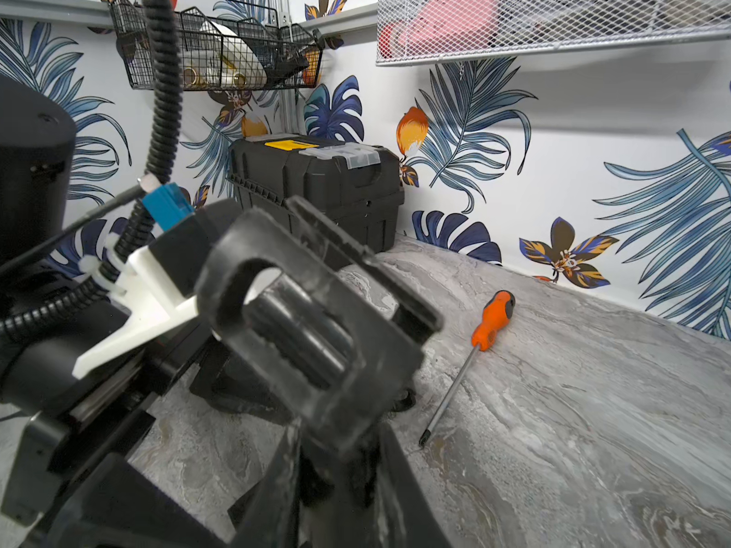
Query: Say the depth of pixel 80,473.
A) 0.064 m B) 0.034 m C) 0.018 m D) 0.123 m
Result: D
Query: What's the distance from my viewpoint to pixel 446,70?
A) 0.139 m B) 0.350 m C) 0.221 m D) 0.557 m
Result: D
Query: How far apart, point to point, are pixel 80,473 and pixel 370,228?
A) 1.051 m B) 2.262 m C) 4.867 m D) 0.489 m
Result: D
